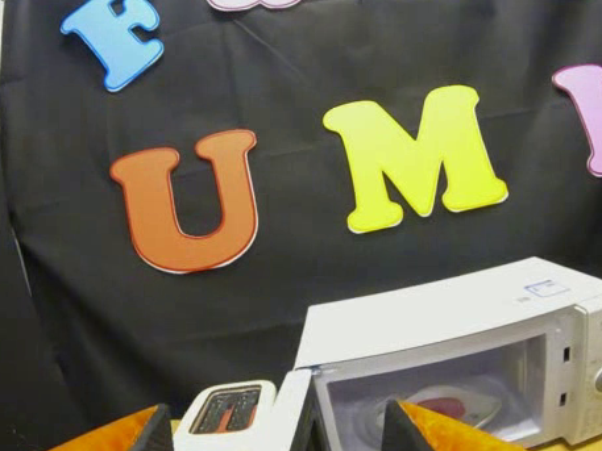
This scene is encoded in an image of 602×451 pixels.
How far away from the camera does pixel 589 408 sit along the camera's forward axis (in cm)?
36.5

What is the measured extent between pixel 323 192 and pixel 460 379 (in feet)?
1.493

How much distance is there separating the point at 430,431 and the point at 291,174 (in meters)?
0.712

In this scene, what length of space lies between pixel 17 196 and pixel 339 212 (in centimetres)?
68.7

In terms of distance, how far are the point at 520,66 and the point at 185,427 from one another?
980 millimetres

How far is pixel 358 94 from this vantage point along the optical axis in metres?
0.804

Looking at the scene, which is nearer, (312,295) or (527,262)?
(527,262)

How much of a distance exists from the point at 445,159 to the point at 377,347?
1.722ft

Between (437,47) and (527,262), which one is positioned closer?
(527,262)

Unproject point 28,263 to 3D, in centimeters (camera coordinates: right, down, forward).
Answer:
(-58.8, 9.3, 77.1)

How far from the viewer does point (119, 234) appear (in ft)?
2.593

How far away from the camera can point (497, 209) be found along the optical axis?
30.57 inches

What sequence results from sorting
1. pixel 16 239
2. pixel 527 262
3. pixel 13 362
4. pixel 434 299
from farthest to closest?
pixel 16 239
pixel 13 362
pixel 527 262
pixel 434 299

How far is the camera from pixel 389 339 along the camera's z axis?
0.420 meters

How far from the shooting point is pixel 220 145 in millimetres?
798

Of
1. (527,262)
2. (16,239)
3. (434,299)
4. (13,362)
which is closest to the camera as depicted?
(434,299)

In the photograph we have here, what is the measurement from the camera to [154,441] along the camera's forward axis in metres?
0.112

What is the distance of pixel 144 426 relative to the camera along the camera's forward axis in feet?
0.379

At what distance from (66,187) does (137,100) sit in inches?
10.08

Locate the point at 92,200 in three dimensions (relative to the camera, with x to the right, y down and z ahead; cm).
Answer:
(-42.4, -5.9, 78.4)

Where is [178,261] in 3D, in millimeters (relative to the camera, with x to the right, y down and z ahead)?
(-238, 79, 791)

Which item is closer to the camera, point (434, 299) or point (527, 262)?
point (434, 299)

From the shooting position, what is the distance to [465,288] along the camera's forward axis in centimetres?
55.0
